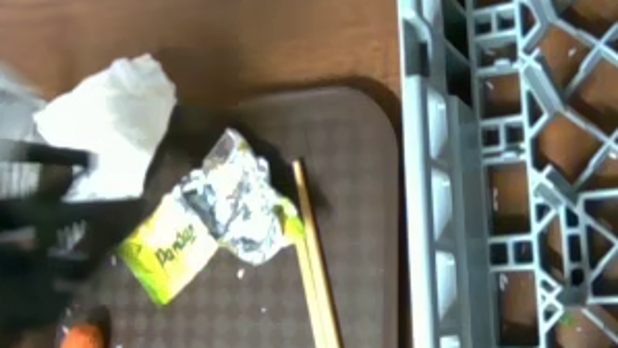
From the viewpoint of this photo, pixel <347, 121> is 43.7 cm away.
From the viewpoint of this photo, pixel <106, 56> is 55.8 cm away.
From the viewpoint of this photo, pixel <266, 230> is 43.8 cm away.
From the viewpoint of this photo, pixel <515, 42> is 38.3 cm away.
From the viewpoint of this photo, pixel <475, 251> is 35.2 cm away.
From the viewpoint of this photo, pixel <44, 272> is 34.8 cm away.
